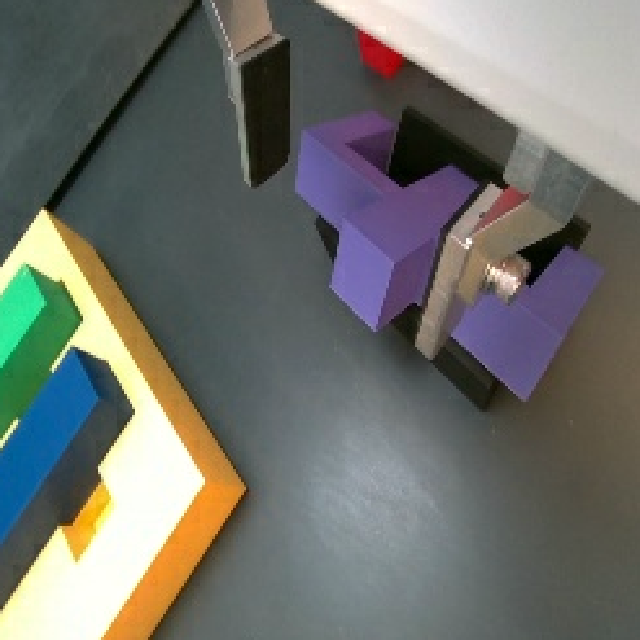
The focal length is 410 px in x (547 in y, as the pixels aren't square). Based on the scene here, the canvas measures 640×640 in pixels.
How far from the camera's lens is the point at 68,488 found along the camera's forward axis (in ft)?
0.76

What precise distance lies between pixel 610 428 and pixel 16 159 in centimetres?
49.4

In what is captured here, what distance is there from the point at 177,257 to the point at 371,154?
173 mm

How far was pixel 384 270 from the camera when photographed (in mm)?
177

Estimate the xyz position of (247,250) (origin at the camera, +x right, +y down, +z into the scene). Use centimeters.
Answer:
(-5.6, -4.1, 31.5)

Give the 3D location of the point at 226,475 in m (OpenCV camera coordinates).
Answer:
(-0.057, 0.071, 0.248)

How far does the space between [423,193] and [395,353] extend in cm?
8.0

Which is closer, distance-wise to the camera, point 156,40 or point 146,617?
point 146,617

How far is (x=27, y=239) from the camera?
314 millimetres

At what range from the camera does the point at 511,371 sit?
18.5 cm

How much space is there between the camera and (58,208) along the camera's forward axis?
1.304 feet

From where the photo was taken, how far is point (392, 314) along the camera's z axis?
0.20 metres

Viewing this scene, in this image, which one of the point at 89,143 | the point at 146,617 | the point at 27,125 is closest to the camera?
the point at 146,617

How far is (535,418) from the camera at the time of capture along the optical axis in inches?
8.91

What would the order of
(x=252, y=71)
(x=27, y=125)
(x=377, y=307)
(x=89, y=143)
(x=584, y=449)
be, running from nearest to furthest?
(x=252, y=71)
(x=377, y=307)
(x=584, y=449)
(x=27, y=125)
(x=89, y=143)

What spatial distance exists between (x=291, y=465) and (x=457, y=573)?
107 millimetres

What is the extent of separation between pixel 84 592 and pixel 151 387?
90 millimetres

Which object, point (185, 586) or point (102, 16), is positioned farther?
point (102, 16)

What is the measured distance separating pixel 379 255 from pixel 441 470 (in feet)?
0.37

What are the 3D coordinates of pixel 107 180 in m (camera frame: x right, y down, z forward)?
(-0.205, -0.101, 0.386)

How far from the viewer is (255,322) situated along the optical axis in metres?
0.30

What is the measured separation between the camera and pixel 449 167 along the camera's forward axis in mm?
244

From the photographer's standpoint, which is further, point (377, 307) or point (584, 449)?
point (584, 449)
